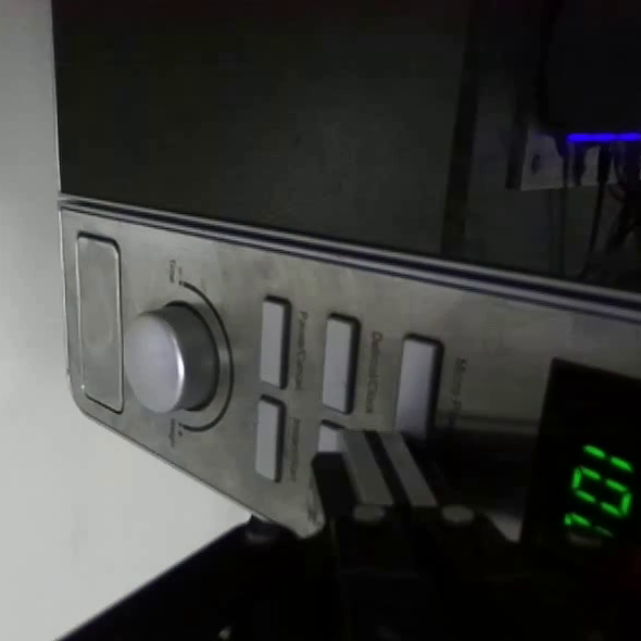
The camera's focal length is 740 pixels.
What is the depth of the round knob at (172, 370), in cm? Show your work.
Physical span ~ 3.0 cm
Edge pixels: (168, 305), (175, 411)
Span in pixels = sqrt((175 - 168)**2 + (411 - 305)**2) = 106 px
Distance = focal length * physical span / span in pixels = 740 * 3.0 / 106 = 20.9 cm
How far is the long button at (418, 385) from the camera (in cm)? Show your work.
Physical span ~ 2.1 cm
Edge pixels: (412, 434), (424, 338)
Span in pixels = sqrt((424 - 412)**2 + (434 - 338)**2) = 97 px
Distance = focal length * physical span / span in pixels = 740 * 2.1 / 97 = 16.0 cm
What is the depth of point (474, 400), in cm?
15.0
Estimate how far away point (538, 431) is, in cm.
14.1
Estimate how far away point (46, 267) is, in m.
0.281
